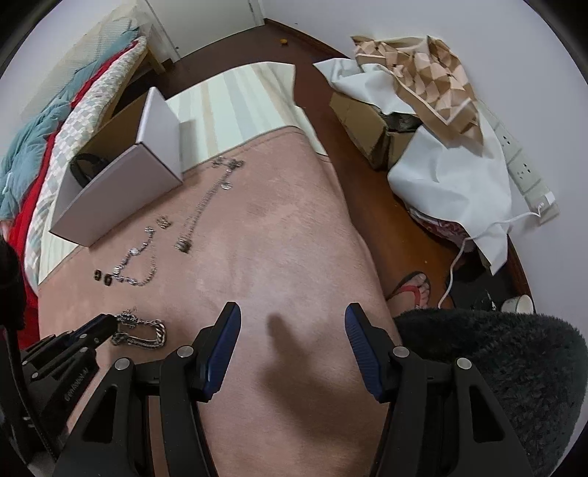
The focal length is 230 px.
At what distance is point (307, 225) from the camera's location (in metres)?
0.17

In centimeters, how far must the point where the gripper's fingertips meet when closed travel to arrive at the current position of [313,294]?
2.8

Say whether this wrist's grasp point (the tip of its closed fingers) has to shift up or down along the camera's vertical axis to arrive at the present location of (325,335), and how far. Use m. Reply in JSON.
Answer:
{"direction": "down", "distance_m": 0.021}

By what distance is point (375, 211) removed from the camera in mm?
615

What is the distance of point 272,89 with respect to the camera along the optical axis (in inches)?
9.15

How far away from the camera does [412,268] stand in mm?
548

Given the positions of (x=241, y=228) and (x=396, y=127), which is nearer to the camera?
(x=241, y=228)

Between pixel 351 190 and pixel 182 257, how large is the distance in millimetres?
571

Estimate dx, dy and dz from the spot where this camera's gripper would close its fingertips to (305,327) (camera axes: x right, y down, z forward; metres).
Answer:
(0.008, 0.016, 0.018)

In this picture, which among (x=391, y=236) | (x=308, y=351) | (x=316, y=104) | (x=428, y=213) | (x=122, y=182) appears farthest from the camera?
(x=316, y=104)

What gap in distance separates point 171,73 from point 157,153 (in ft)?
6.47

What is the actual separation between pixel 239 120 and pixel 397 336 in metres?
0.26

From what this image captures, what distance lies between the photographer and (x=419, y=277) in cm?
51.7

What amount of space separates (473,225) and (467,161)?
6.89 inches

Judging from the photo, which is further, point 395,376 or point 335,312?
point 335,312

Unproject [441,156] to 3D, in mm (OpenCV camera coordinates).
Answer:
(367, -230, 435)

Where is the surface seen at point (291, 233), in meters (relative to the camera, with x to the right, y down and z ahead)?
(0.000, -0.012, 0.168)

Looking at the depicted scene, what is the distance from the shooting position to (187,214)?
191mm

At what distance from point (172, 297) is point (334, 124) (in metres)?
0.81

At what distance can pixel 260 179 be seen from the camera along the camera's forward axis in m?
0.19

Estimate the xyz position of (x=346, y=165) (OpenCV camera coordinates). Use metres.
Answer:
(0.172, -0.269, 0.677)

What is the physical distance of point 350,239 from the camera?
162 mm

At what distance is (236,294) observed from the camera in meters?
0.16

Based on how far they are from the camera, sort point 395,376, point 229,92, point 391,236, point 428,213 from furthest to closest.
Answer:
point 391,236 → point 428,213 → point 229,92 → point 395,376

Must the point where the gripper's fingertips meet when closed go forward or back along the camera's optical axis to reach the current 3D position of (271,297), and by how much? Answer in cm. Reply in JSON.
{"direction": "forward", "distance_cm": 2.8}

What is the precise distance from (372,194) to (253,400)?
624mm

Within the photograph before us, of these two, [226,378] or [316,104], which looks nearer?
[226,378]
